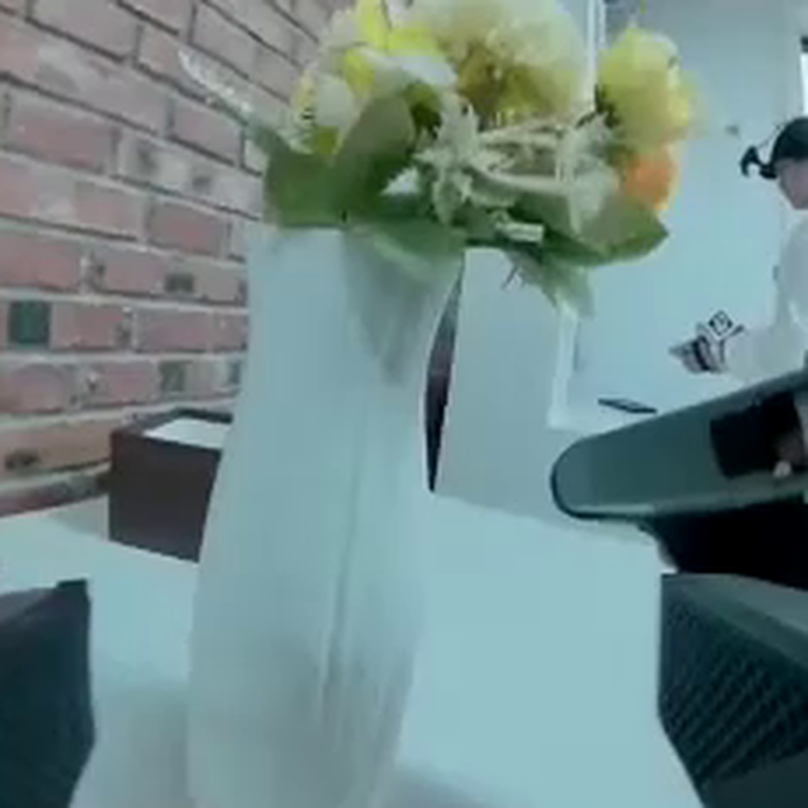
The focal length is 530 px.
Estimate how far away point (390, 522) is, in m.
0.159
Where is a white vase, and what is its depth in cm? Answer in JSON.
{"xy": [309, 571], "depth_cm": 15.0}
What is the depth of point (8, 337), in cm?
42.0
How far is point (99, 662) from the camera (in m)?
0.262
